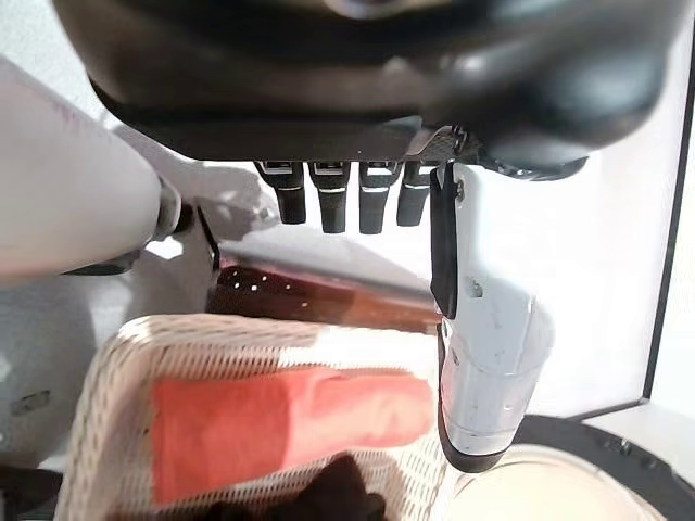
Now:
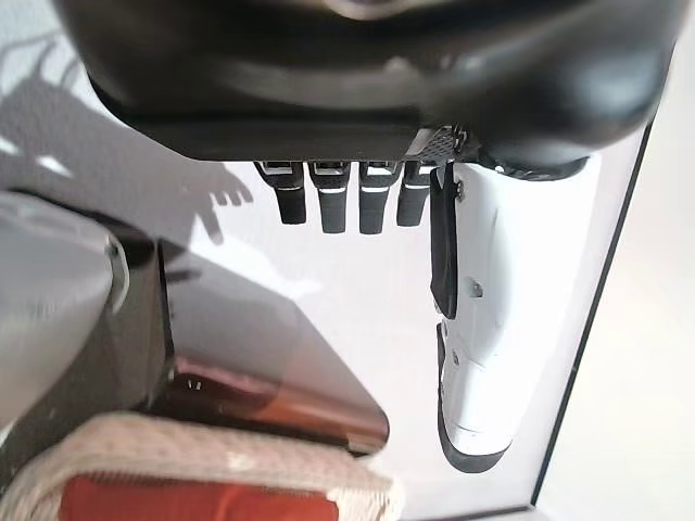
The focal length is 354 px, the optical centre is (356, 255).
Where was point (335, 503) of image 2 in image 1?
[426, 385]
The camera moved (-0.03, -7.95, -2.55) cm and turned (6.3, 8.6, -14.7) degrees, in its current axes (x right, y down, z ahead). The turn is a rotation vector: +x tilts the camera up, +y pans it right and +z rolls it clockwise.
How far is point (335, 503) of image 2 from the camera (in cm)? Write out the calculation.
Match in image 1: (426, 385)
Lens distortion: small
With the camera's turn undone = (426, 385) rotated by (-6.3, -8.6, 14.7) degrees = (333, 437)
Shift in y = 437 - 503 = -66 px
Pixels from centre = 437 - 255 = 182 px
Depth = (focal length · move down - pixels from centre · move ahead) / shift = (354 · (-7.95) - 182 · (-2.55)) / (-66) = (-2814.3 - (-464.1)) / (-66) = -2350.2 / (-66) = 35.6 cm
